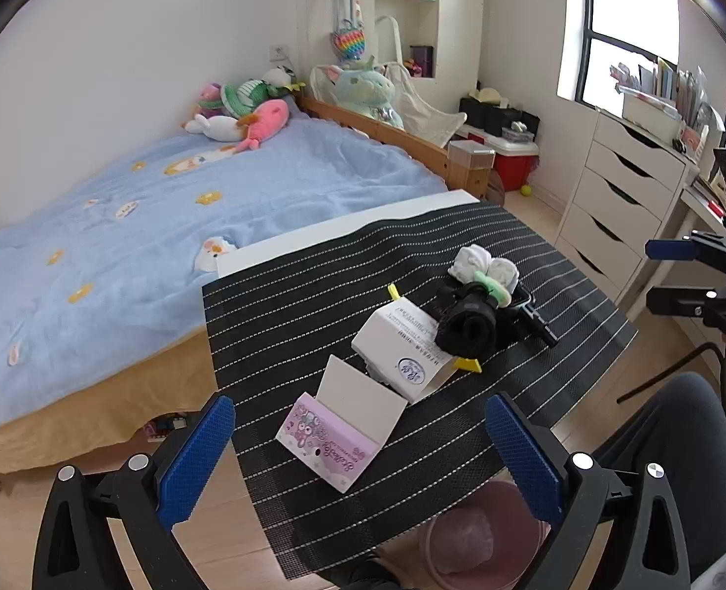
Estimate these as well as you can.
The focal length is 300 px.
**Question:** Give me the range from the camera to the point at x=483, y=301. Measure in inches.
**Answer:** 8.7 inches.

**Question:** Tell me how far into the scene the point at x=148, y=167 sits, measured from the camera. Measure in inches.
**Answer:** 34.4 inches.

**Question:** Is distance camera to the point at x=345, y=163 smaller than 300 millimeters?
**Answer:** No.

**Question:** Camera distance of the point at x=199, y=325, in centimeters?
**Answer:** 39.9 centimeters.

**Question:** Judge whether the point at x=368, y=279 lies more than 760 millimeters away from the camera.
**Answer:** No.

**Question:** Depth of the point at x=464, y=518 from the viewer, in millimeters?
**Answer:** 480 millimeters.

